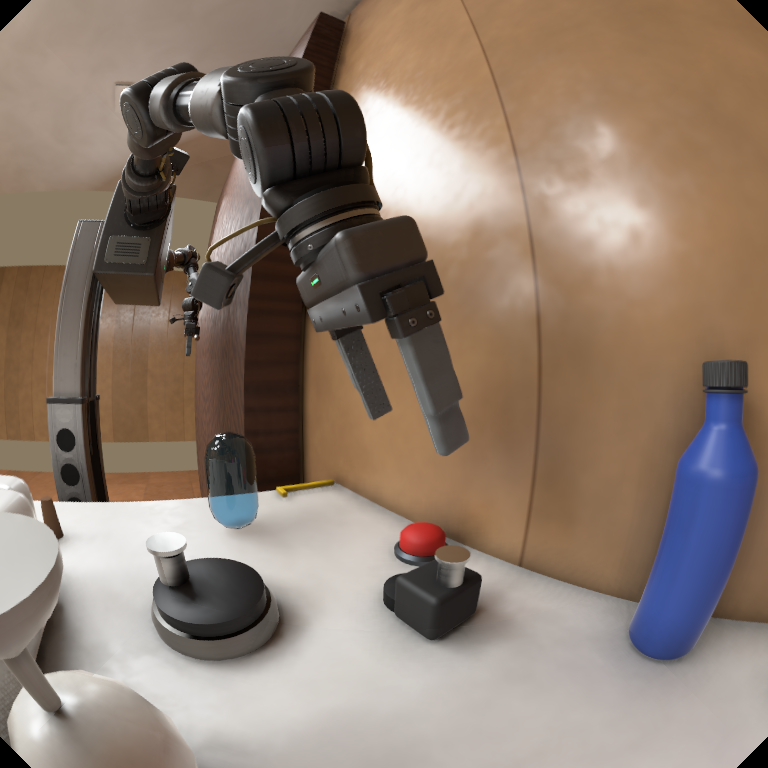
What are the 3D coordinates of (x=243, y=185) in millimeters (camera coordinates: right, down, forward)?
(-540, -764, 957)

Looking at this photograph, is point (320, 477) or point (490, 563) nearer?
point (490, 563)

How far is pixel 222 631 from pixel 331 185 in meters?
0.29

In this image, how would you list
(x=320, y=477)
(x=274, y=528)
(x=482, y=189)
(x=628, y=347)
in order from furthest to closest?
(x=320, y=477), (x=274, y=528), (x=482, y=189), (x=628, y=347)

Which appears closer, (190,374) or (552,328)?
(552,328)

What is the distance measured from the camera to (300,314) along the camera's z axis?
27.69 inches

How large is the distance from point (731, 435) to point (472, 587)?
0.21 metres

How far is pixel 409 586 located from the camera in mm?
198

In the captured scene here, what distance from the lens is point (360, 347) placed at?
0.25 m

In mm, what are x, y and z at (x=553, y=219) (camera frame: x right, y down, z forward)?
(168, -163, 251)

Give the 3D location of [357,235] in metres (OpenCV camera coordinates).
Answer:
(-0.012, -0.069, 0.135)

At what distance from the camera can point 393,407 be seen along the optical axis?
0.45 m

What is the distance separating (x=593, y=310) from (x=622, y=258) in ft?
0.18

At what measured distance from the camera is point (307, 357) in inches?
27.25

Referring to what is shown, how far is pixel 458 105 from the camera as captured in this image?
0.33 meters

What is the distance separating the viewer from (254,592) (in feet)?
0.61

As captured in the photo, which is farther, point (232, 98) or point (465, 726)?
point (232, 98)

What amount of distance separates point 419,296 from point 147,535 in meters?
0.41

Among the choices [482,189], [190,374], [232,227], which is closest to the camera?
[482,189]

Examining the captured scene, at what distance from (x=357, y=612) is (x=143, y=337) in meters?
5.16

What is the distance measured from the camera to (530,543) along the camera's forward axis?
268 mm

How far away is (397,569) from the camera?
0.29 m

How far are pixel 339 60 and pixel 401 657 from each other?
4.902 ft
